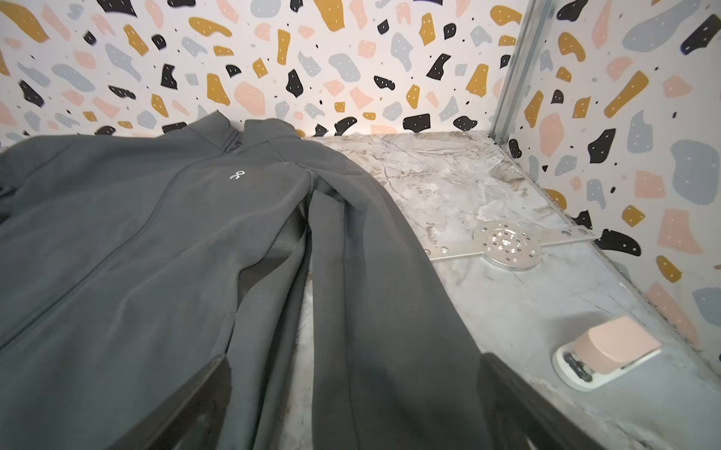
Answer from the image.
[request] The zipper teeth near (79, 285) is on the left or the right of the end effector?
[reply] Left
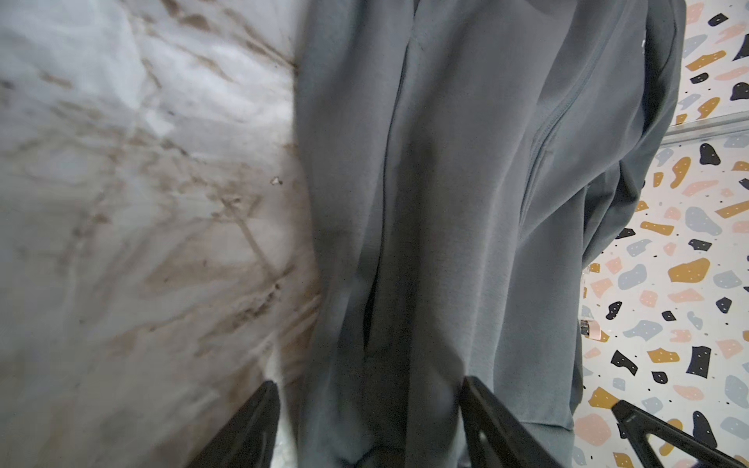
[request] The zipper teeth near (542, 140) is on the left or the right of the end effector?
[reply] Right
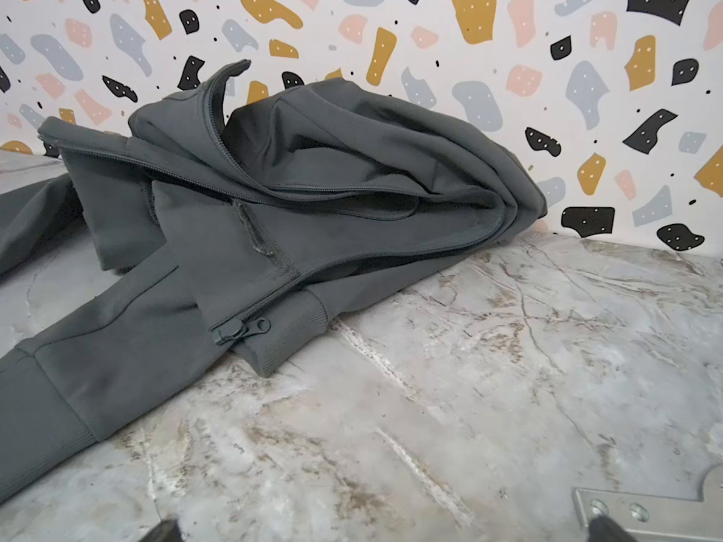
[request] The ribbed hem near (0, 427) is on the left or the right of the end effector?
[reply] Left
